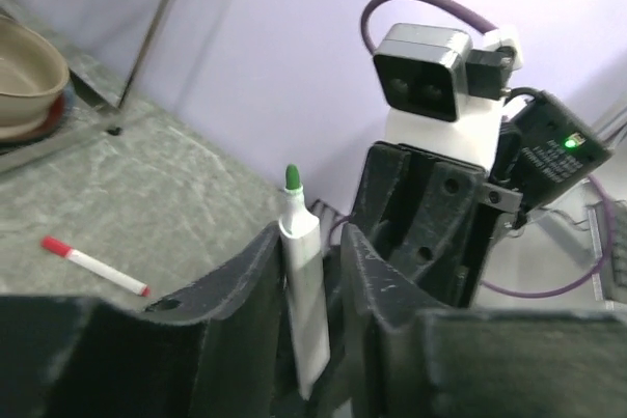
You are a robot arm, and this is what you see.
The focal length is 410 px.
> Which way should I push the red-tipped white pen at [56, 247] to get it closer to the green-ended white pen at [298, 224]: right or left, from the camera's view?
right
> Suppose a toss meant for the green-ended white pen at [298, 224] hit the red-tipped white pen at [56, 247] instead. Did it go wide to the right or left of the target, as seen by the camera?
left
> In a depth map where nearer surfaces are rendered brighter, which of the red-tipped white pen at [56, 247] or the green-ended white pen at [298, 224] would appear brighter?
the green-ended white pen
